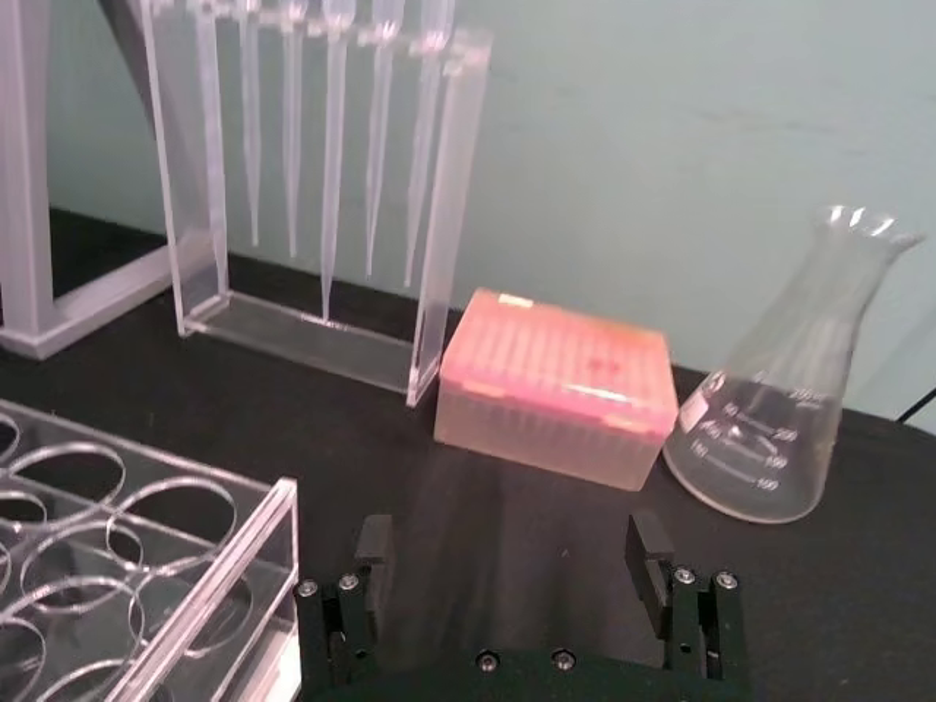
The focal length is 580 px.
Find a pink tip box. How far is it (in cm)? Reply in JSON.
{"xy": [559, 383], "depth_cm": 28.4}
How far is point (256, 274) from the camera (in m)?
0.444
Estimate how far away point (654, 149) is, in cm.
45.2
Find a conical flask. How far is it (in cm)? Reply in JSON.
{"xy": [775, 417], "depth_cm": 26.9}
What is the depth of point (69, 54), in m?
0.546
